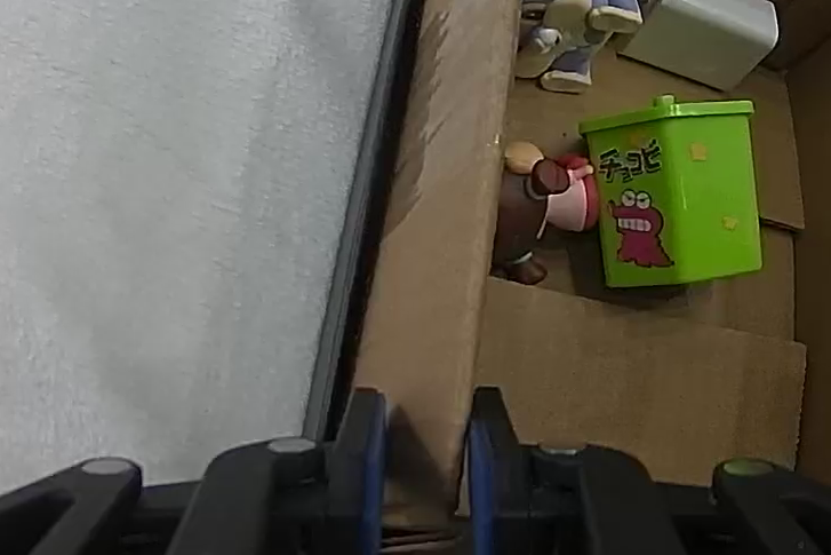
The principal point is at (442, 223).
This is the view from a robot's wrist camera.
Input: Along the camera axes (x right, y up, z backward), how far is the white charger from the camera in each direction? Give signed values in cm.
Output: (9.1, 6.1, -26.3)
